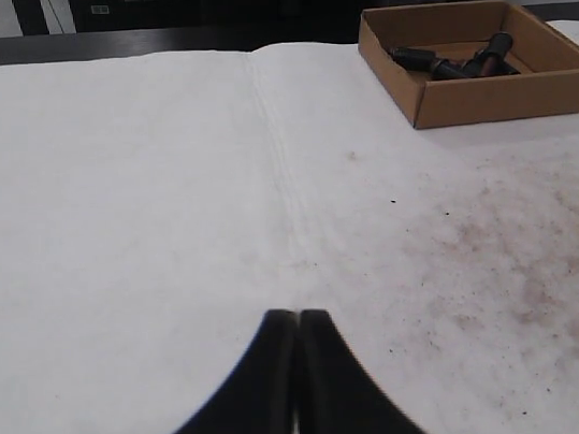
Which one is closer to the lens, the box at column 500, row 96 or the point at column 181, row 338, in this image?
the point at column 181, row 338

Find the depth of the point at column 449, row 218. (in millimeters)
339 mm

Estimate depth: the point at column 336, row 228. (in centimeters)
32.8 cm

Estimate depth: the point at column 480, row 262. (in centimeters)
31.0 cm

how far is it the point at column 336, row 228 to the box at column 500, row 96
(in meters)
0.188 m

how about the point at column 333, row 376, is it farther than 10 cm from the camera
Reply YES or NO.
NO

